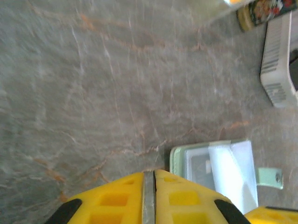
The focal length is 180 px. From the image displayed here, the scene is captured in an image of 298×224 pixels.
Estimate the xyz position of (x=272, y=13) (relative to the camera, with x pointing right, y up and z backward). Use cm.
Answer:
(17.0, 13.3, -24.5)

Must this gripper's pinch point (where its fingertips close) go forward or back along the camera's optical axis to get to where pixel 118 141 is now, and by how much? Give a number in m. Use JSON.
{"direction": "forward", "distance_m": 0.024}

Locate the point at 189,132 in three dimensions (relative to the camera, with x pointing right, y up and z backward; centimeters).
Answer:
(3.9, -1.8, -16.7)

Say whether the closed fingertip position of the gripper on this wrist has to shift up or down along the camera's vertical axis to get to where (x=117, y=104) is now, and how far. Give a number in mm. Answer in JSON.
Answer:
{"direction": "up", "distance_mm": 40}

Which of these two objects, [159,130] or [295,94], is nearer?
[159,130]

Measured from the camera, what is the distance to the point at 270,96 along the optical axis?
318mm

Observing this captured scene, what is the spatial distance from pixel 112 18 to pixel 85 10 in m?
0.020

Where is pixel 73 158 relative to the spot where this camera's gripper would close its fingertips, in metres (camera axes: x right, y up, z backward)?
(-0.041, 0.010, -0.005)

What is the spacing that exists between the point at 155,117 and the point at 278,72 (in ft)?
0.802

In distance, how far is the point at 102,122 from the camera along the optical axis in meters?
0.112

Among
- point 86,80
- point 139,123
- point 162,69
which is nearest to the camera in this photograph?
point 86,80

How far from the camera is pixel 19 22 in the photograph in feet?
0.294

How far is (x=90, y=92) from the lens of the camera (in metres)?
0.109

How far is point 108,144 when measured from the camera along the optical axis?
113 millimetres

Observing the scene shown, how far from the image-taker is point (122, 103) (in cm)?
12.4

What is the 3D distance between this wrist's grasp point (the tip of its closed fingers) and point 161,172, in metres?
0.010

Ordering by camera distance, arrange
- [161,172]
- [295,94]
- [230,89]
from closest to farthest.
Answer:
[161,172], [230,89], [295,94]

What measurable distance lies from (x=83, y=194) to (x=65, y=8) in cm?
10.1

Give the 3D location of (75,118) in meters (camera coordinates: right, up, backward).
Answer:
(-0.040, -0.003, -0.102)

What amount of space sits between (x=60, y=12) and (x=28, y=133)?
6.9 cm

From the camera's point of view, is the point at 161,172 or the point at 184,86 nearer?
the point at 161,172

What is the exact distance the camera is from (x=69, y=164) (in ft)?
0.319

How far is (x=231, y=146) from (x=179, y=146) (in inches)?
3.07

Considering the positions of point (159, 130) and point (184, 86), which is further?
point (184, 86)

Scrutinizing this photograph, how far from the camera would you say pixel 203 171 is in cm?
15.5

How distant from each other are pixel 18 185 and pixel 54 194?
1.7 cm

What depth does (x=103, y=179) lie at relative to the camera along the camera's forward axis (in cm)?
10.9
